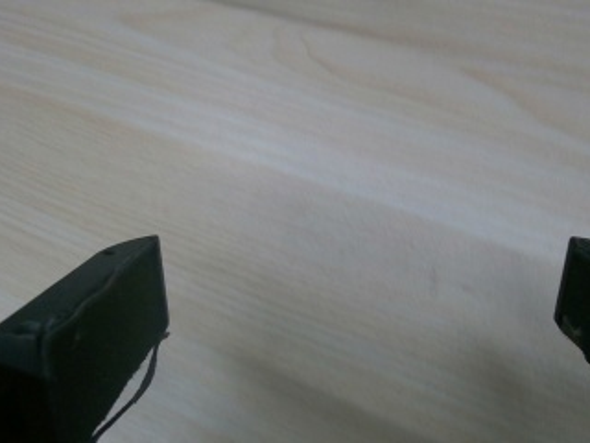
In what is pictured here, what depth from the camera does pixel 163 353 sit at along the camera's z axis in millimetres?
131

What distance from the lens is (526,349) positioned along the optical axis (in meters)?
0.12

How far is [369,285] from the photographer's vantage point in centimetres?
13.1

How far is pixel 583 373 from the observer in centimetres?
11.2

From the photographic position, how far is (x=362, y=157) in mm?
153

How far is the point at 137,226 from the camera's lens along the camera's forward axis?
154mm

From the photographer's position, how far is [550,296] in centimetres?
12.2

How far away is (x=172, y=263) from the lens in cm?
14.6
